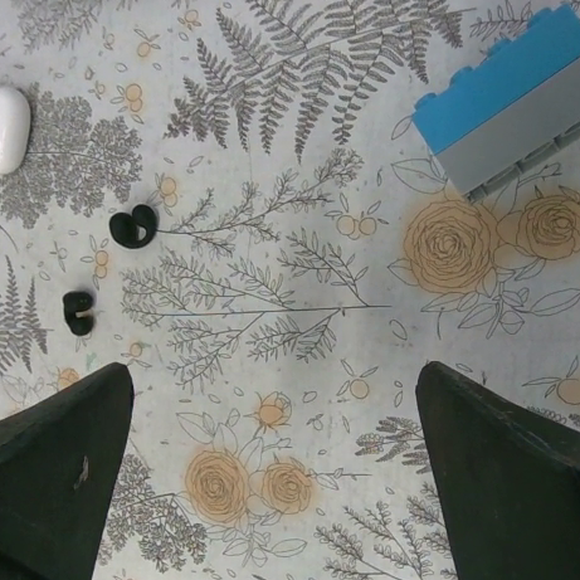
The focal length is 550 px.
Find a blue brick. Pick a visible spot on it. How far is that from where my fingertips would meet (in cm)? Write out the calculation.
Where the fingertips would meet: at (273, 375), depth ≈ 14.9 cm
Blue brick: at (488, 87), depth ≈ 19.9 cm
Ahead = object depth − fingertip depth = 19.9 − 14.9 = 5.0 cm
Right of the fingertips ≈ 7.9 cm
Down from the fingertips ≈ -10.0 cm
Distance = √(ahead² + right² + down²) = √(5.0² + 7.9² + (-10.0)²) = 13.7 cm
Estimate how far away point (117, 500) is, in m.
0.322
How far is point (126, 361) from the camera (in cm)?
31.5
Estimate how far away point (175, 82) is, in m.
0.295
